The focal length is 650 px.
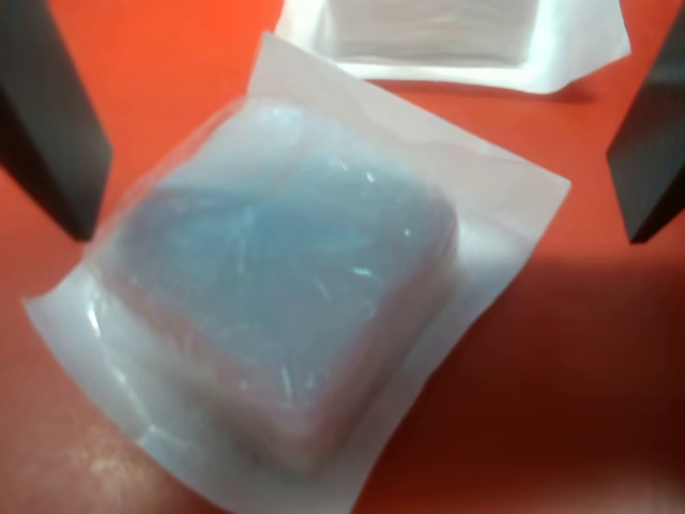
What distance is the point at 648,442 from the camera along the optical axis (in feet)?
0.359

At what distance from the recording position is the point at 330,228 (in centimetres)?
10.4

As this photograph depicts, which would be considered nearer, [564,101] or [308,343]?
[308,343]

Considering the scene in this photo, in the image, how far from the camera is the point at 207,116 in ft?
0.522

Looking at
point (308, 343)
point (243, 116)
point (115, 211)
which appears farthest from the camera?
point (115, 211)

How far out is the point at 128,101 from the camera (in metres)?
0.165

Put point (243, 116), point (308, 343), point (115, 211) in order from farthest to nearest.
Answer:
point (115, 211) → point (243, 116) → point (308, 343)

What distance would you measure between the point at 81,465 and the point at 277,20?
0.391 feet

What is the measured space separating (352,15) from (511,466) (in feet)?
0.349

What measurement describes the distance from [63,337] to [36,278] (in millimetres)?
22

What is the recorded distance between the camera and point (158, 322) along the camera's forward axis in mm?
103

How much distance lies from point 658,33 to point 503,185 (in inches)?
2.57

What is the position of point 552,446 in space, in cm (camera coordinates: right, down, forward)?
(3.5, 3.3, 11.1)

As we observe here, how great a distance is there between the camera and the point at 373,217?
4.18 inches

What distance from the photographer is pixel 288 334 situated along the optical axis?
9.7 centimetres

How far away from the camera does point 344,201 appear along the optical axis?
107mm

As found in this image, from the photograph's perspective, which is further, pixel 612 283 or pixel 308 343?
pixel 612 283

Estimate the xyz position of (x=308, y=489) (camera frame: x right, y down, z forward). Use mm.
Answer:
(-6, 39, 107)

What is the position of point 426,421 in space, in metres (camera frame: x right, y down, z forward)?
(0.015, 0.030, 0.115)

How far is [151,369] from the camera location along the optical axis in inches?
4.61

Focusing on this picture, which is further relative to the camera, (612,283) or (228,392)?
(612,283)

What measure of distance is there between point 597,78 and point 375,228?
0.265ft
